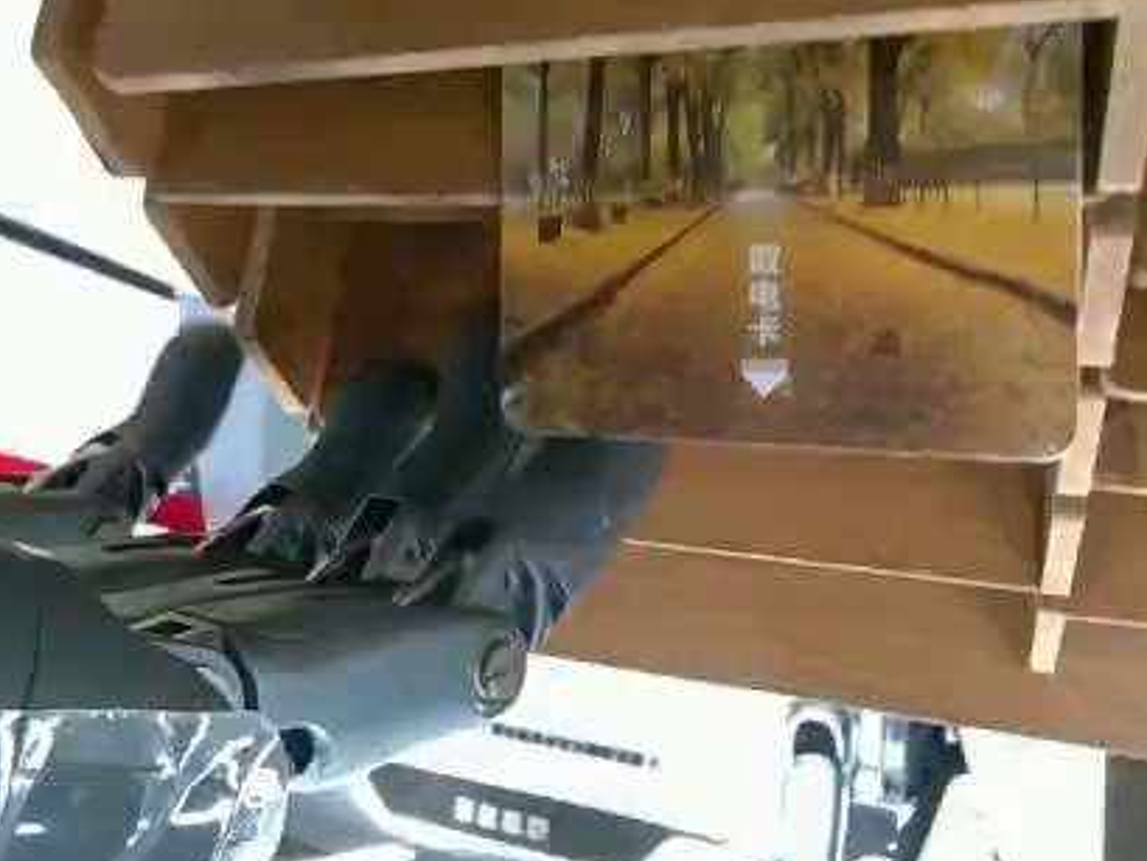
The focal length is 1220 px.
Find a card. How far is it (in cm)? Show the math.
Pixel: (789, 251)
Endpoints: (503, 242), (1078, 242)
Size in pixels = 1078 - 503 = 575 px
True size ~ 5.6 cm
Depth = focal length * true size / size in pixels = 1220 * 5.6 / 575 = 11.9 cm
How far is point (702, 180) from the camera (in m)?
0.12
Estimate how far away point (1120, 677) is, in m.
0.18
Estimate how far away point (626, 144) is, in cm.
12.8
